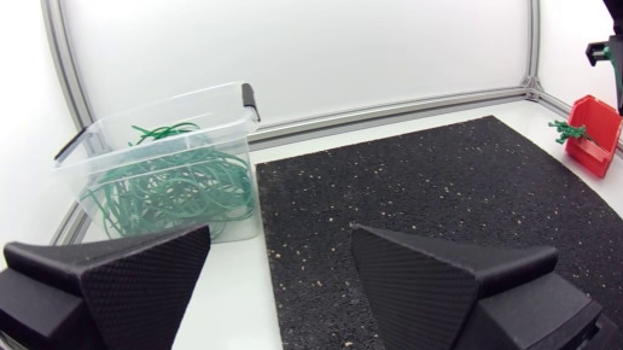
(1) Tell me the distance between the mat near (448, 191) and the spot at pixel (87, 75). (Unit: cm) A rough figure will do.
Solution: 74cm.
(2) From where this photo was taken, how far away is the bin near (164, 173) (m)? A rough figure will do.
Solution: 0.27m.
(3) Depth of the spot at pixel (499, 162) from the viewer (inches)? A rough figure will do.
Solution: 17in.
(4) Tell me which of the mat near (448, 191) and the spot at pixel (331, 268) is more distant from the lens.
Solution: The mat near (448, 191).
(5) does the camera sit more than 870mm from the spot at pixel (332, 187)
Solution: No.
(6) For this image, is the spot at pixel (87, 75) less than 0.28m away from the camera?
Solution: No.
